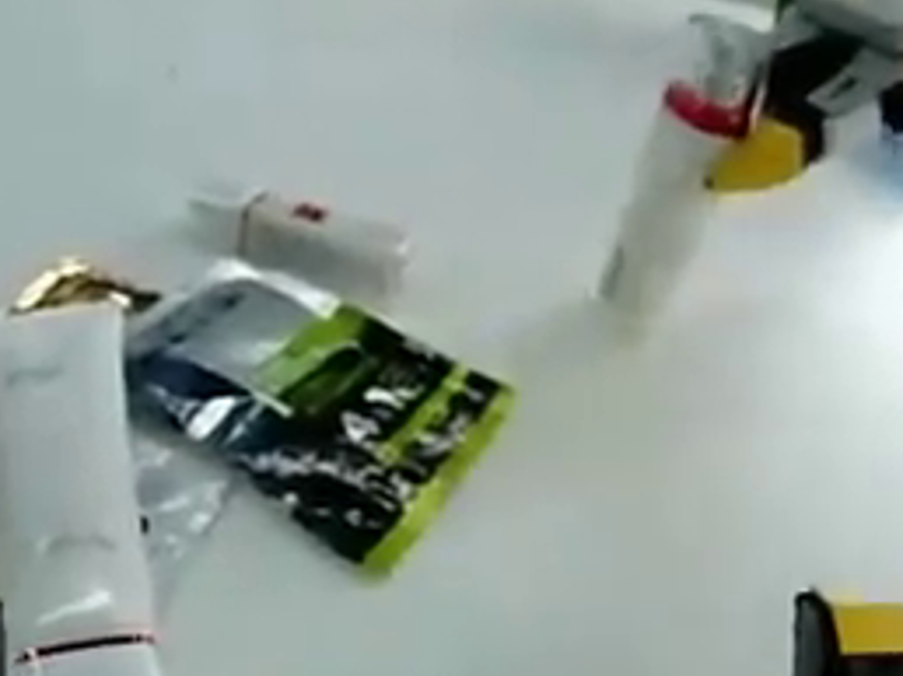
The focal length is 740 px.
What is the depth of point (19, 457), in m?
0.219
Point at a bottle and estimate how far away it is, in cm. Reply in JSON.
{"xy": [285, 232], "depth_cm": 36.2}
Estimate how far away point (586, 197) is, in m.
0.495
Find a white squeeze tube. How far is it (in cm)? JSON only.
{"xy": [82, 597], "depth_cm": 18.2}
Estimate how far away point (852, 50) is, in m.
0.314
